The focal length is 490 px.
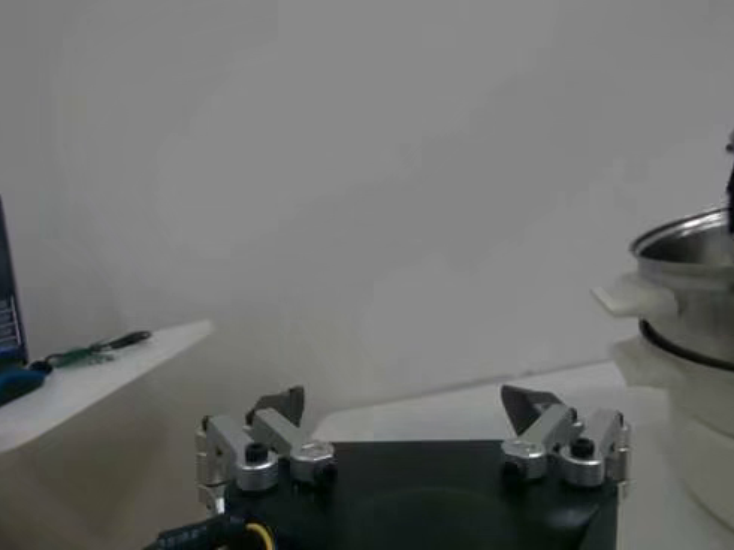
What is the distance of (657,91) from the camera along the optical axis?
25.99 inches

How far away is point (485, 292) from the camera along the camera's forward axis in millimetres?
756

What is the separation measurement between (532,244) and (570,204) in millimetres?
77

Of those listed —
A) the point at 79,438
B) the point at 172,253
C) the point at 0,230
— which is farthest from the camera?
the point at 79,438

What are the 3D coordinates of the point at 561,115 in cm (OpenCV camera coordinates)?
(27.3, -22.3, 69.0)

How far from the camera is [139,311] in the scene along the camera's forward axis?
0.878 metres

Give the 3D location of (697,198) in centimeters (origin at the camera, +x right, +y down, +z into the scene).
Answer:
(45.8, -10.6, 67.3)

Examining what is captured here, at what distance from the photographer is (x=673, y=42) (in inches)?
25.45

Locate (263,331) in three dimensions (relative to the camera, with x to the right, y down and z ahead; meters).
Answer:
(-0.175, 0.095, 0.839)

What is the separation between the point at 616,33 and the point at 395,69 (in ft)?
0.991

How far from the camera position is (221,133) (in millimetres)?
793

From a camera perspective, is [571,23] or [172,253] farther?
[172,253]

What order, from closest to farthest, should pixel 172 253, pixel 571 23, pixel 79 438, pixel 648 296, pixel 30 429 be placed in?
pixel 648 296 < pixel 30 429 < pixel 571 23 < pixel 172 253 < pixel 79 438

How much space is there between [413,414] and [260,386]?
11.33 inches

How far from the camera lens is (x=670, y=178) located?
676mm

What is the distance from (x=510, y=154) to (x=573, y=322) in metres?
0.267

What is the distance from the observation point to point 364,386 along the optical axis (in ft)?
2.697

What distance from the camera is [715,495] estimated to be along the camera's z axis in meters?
0.359

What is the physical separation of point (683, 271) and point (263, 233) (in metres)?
0.615

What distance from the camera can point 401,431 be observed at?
0.683 meters

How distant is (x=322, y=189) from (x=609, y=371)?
50.3 centimetres

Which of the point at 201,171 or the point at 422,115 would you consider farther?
the point at 201,171

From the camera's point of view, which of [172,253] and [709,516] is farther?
[172,253]
